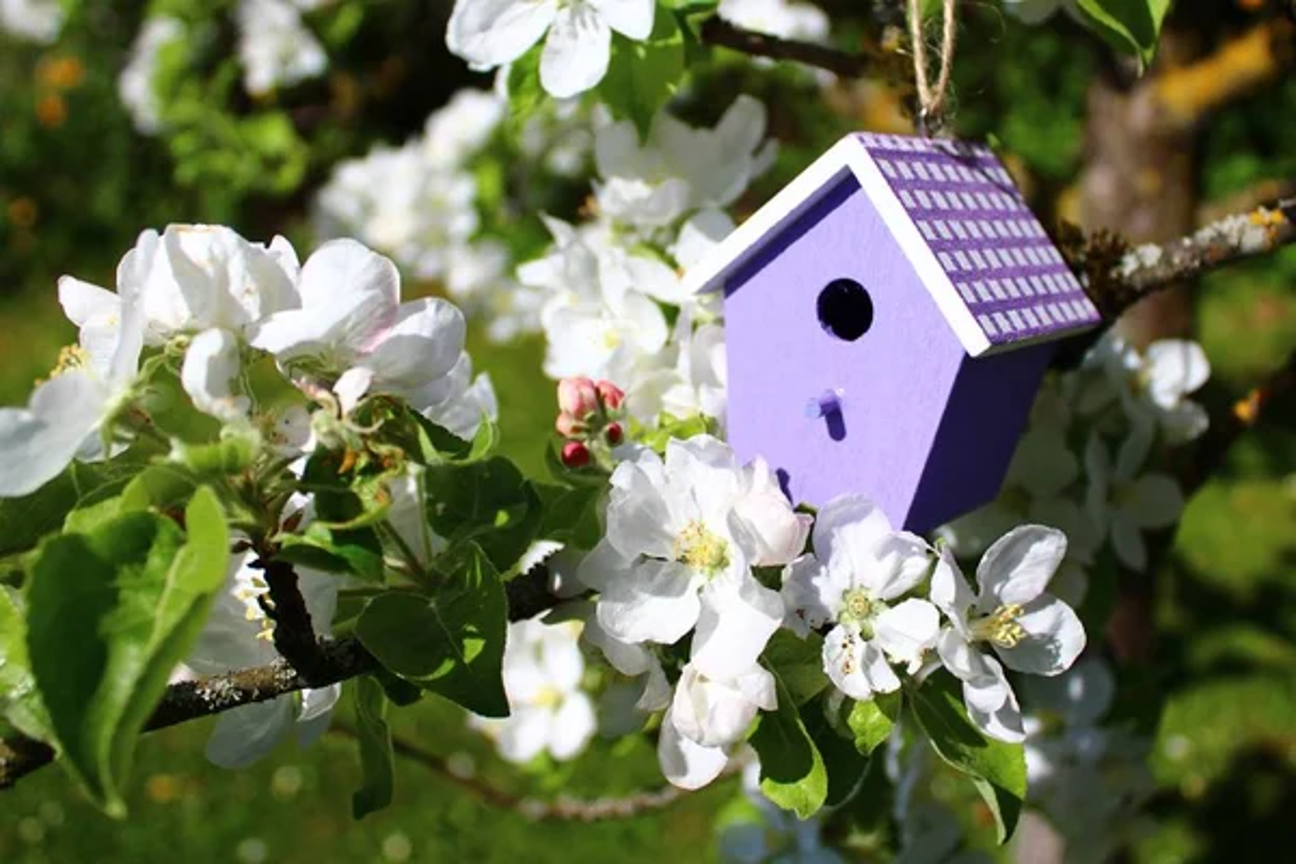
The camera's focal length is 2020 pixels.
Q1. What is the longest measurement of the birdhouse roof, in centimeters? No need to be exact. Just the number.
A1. 8

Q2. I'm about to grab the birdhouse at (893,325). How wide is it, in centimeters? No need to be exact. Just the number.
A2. 9

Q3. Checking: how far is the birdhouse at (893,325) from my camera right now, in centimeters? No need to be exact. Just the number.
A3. 47

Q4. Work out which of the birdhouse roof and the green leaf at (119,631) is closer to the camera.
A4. green leaf

